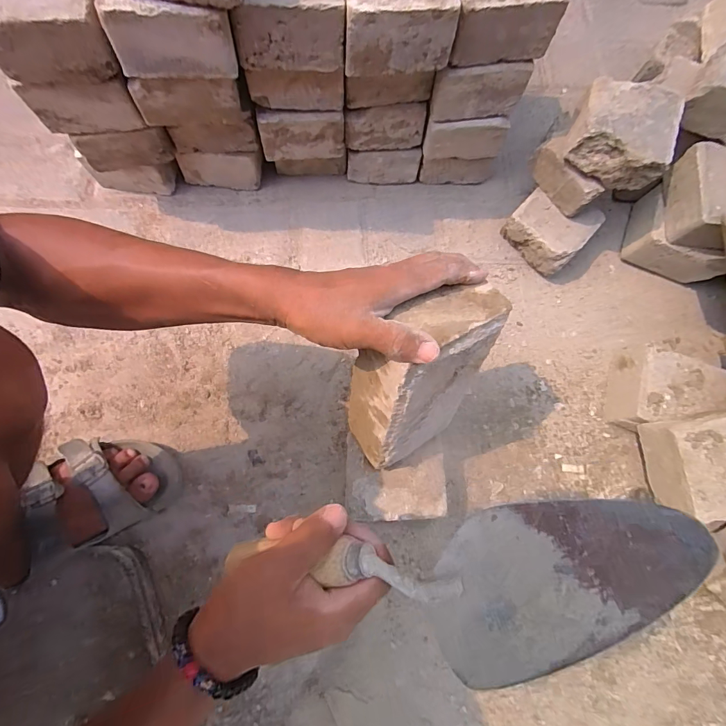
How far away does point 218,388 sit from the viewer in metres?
0.524

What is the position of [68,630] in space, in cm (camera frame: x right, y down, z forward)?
(-32.8, 29.8, 43.4)

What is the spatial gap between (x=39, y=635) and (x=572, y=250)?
79.6 cm

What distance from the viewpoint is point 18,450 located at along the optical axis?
23.9cm

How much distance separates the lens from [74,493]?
0.436 meters

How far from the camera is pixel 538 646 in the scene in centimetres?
16.3

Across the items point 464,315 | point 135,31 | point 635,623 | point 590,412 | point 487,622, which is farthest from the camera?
point 590,412

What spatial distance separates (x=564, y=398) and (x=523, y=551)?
40.0 centimetres

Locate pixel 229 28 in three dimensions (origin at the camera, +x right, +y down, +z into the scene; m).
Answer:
(-0.118, -0.295, 0.344)

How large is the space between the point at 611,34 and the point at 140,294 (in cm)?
88.0

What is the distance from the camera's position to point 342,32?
0.365m

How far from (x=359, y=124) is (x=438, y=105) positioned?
98 mm

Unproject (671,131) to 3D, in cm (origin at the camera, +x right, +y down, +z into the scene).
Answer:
(34.8, -26.0, 43.9)

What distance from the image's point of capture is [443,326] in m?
0.279

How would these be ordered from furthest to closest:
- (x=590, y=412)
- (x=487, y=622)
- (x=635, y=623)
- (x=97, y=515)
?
1. (x=590, y=412)
2. (x=97, y=515)
3. (x=487, y=622)
4. (x=635, y=623)

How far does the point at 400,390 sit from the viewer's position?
0.291 m

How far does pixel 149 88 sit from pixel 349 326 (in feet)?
1.151

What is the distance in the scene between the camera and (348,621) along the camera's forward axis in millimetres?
222

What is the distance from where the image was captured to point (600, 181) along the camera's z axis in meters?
0.479

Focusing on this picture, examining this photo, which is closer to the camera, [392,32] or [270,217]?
[392,32]

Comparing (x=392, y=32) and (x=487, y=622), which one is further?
(x=392, y=32)

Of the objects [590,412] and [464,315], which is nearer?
[464,315]

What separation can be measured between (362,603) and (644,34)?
959 millimetres
